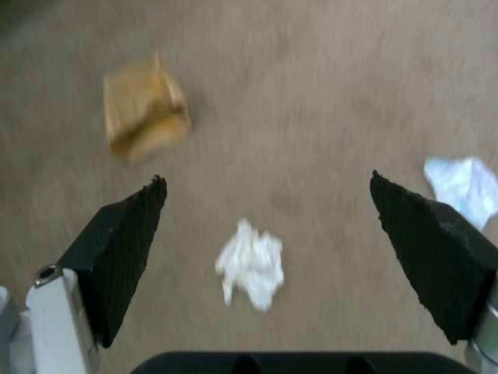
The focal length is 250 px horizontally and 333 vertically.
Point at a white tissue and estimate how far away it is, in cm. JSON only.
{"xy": [251, 267], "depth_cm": 44.1}
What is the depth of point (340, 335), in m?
0.412
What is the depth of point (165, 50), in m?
0.652
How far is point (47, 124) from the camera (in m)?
0.589
